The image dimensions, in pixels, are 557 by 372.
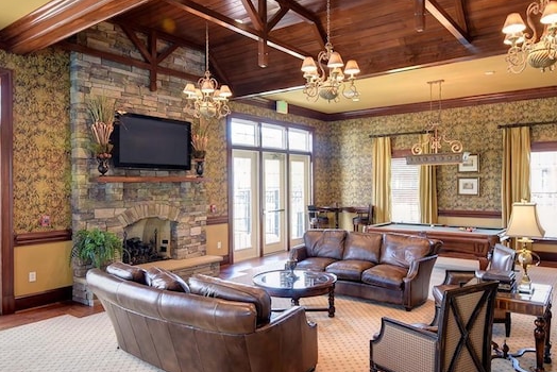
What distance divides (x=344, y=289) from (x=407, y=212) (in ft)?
16.2

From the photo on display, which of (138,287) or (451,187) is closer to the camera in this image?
(138,287)

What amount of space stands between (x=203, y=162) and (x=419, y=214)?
210 inches

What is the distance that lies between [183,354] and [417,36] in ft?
16.2

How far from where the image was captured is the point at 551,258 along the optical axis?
7.97 metres

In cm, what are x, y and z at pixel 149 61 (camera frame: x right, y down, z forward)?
(-197, -192, 647)

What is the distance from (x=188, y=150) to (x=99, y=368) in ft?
13.2

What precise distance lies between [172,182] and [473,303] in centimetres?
519

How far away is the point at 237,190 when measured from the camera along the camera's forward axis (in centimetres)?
863

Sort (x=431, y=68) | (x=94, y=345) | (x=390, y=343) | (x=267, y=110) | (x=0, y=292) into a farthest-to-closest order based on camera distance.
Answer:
(x=267, y=110)
(x=431, y=68)
(x=0, y=292)
(x=94, y=345)
(x=390, y=343)

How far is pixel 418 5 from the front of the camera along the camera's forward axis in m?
4.20

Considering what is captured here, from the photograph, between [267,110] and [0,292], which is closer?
[0,292]

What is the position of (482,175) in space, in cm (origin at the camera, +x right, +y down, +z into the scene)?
(451, -22, 885)

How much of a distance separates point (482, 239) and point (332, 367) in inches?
148

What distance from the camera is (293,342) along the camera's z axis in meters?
3.08

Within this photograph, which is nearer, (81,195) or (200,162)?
(81,195)

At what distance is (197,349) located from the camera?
3.02 meters

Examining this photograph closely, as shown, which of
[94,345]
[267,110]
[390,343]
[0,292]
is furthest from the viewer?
[267,110]

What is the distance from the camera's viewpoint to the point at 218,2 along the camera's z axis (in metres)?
5.48

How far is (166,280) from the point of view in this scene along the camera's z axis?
333cm

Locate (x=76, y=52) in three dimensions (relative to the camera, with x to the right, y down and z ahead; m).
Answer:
(-2.72, -1.79, 5.73)

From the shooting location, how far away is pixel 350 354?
3788mm

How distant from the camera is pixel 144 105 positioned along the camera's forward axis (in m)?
6.47
